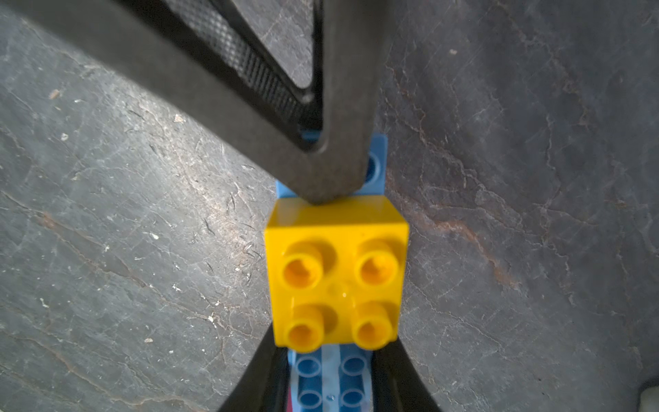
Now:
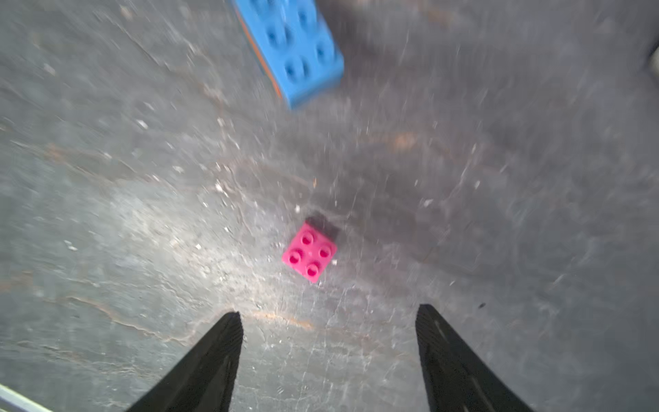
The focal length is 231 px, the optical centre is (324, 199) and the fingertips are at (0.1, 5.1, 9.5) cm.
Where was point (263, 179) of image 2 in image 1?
[256, 329]
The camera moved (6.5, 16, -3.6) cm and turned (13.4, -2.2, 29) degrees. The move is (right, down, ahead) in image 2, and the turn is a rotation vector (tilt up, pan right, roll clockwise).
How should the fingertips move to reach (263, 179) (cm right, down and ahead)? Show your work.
In image 1: (256, 329)
Lens distortion: small
With the camera's turn undone = (256, 329) rotated by (-13.4, 2.2, -29) degrees = (353, 429)
Disparity in y = 429 − 179 = 250 px
Pixels from centre = 429 − 199 = 230 px
Depth = (focal length × move down − pixels from centre × move ahead) ÷ disparity = (231 × 16 − 230 × (-3.6)) ÷ 250 = (3696 − (-828)) ÷ 250 = 4524 ÷ 250 = 18.1 cm
Right of the camera = (x − centre x) × depth ÷ focal length = (263 − 324) × 18.1 ÷ 231 = -4.8 cm
Down from the camera = (y − centre y) × depth ÷ focal length = (179 − 199) × 18.1 ÷ 231 = -1.6 cm
Offset = (right, down, depth) − fingertips = (-4.8, -1.6, 18.1) − (0.1, 5.1, 9.5) = (-4.9, -6.7, 8.6) cm
Between the fingers? no
